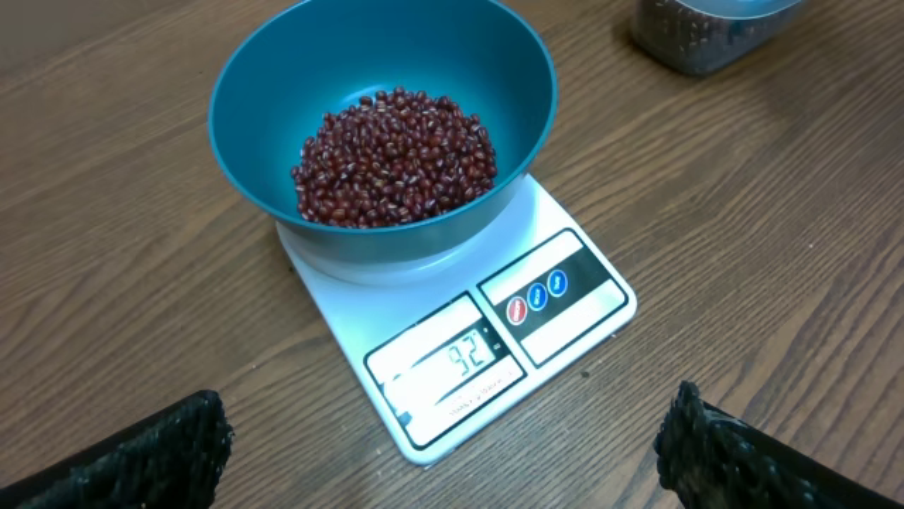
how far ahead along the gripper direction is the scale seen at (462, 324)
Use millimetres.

136 millimetres

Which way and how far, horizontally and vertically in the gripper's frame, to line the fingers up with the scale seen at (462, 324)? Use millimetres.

right by 5 millimetres, then down by 70 millimetres

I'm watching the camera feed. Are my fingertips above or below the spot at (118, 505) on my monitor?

above

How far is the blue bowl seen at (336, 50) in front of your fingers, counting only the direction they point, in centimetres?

23.2 centimetres

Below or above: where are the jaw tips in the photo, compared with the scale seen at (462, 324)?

below

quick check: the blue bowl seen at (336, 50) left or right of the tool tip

left

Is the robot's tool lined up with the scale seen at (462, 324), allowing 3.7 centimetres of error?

nope

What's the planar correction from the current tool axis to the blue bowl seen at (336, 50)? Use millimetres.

left by 70 millimetres, then up by 62 millimetres

